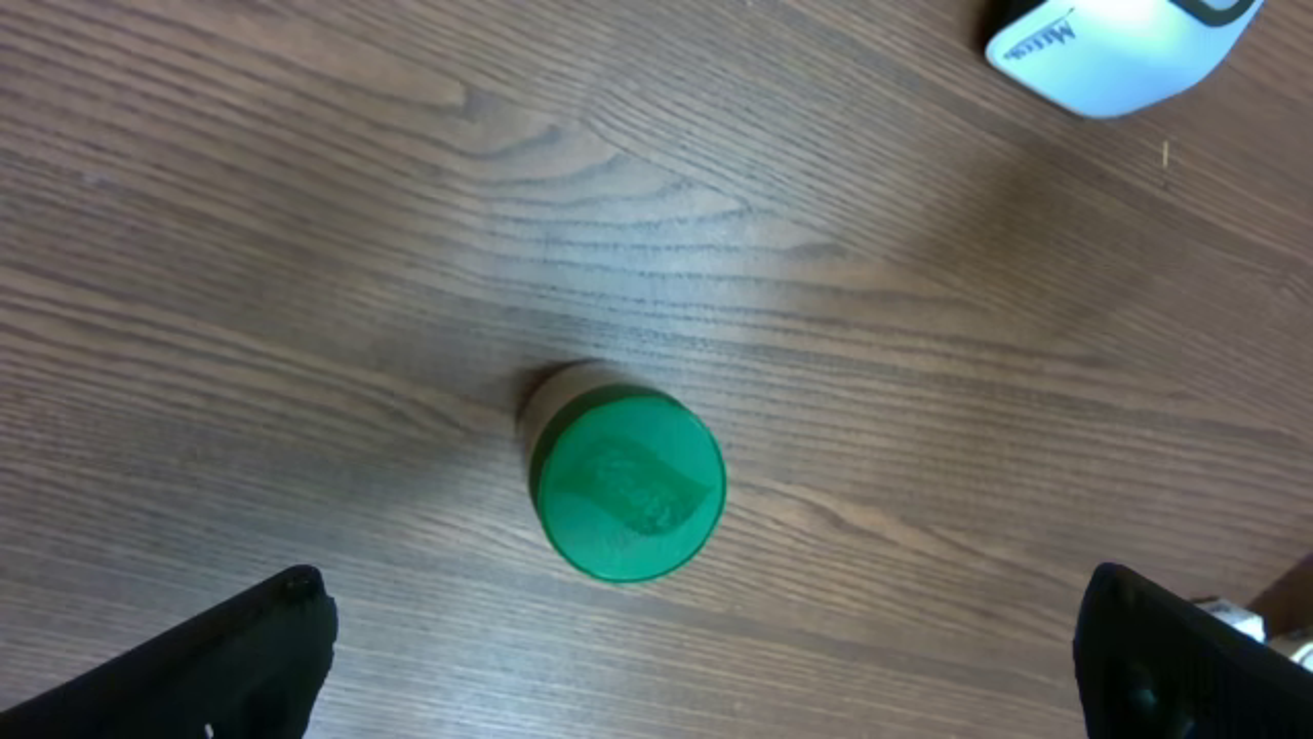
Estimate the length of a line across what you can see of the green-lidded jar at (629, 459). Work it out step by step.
Actual size ≈ 6.1 cm
Opposite edges: (550, 539), (682, 407)
Apparent size = √((682 − 550)² + (539 − 407)²) = 187 px
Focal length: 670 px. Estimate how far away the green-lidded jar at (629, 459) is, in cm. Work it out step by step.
Distance = focal length × actual size ÷ apparent size = 670 × 6.1 ÷ 187 = 21.9 cm
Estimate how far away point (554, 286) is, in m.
0.291
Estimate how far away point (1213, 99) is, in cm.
37.5
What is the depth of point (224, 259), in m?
0.256
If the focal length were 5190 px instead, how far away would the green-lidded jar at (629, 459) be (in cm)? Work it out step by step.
Distance = focal length × actual size ÷ apparent size = 5190 × 6.1 ÷ 187 = 169.3 cm
